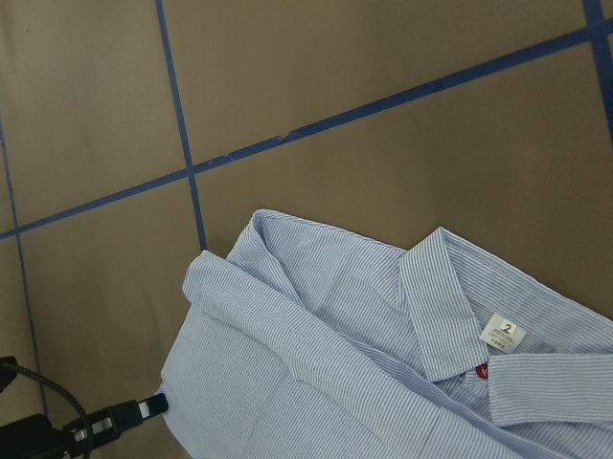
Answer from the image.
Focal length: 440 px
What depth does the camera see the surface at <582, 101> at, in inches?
12.0 inches
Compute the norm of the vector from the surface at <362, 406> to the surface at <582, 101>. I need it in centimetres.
28.2 centimetres
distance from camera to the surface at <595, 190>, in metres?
0.305 metres
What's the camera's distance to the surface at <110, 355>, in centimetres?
59.6 centimetres
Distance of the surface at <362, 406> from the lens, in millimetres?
363 millimetres
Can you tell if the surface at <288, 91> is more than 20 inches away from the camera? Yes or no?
no
